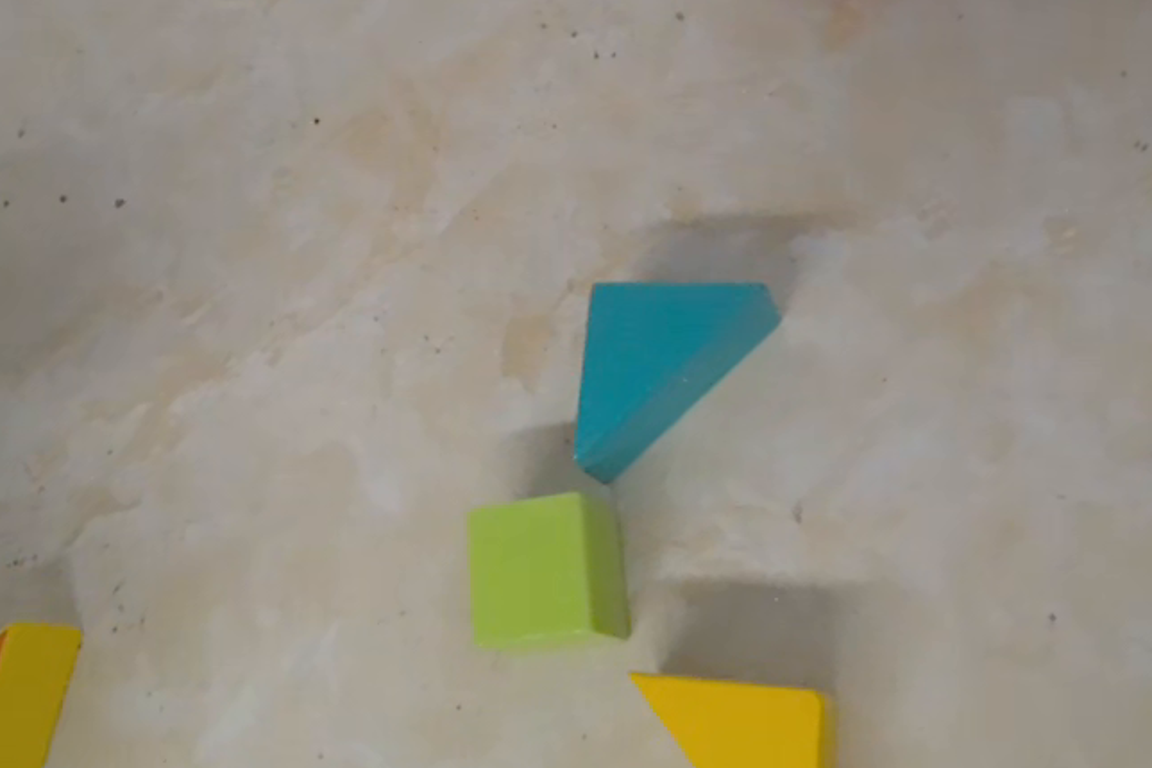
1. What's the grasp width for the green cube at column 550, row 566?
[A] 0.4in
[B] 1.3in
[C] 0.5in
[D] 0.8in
[B] 1.3in
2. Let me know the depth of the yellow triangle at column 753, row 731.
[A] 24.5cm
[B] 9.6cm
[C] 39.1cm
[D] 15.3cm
[A] 24.5cm
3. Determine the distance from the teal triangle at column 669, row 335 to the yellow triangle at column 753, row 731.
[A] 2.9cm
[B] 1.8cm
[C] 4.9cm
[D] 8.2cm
[D] 8.2cm
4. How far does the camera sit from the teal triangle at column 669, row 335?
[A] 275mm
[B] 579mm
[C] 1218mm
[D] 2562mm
[A] 275mm
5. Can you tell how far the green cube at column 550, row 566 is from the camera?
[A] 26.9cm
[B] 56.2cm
[A] 26.9cm
